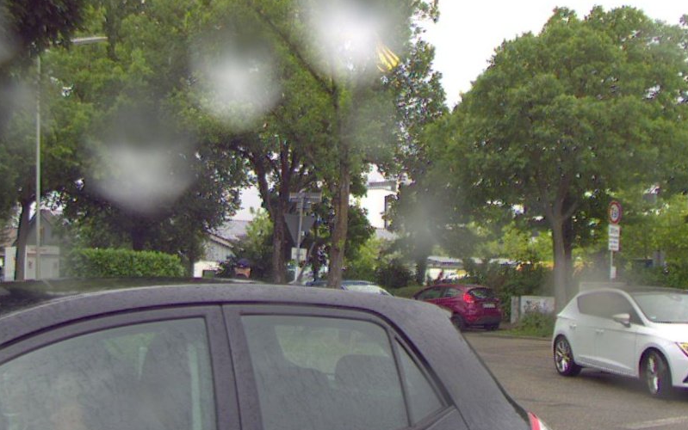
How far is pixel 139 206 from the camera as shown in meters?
48.2

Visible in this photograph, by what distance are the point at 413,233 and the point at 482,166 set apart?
17054 millimetres

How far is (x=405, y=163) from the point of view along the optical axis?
116ft

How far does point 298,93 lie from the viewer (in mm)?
17200

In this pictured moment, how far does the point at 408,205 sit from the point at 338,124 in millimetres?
19412

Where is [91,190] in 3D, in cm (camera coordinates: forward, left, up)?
(4572, 1405, 132)

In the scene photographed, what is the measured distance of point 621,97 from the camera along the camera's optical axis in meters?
21.1

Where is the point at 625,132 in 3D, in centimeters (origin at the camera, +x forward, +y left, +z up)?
(2169, -660, 185)

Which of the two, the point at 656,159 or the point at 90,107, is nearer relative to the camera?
the point at 656,159

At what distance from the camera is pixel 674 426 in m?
9.10

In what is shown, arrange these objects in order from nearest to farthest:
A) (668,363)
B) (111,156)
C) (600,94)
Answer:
(668,363), (600,94), (111,156)

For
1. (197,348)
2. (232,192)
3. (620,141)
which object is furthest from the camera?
(232,192)

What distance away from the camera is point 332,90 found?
19943 mm

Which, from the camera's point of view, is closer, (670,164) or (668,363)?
(668,363)

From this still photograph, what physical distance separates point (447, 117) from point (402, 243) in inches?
457

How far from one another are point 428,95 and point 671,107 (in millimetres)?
14123

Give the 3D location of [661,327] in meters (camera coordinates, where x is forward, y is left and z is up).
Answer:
(12.08, -4.20, -1.48)

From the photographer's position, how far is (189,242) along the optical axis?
179ft

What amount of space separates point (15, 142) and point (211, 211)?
18.6m

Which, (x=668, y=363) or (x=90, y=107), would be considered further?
(x=90, y=107)

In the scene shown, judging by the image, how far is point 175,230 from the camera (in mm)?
49372

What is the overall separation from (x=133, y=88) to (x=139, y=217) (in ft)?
51.0

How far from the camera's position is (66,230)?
216 feet
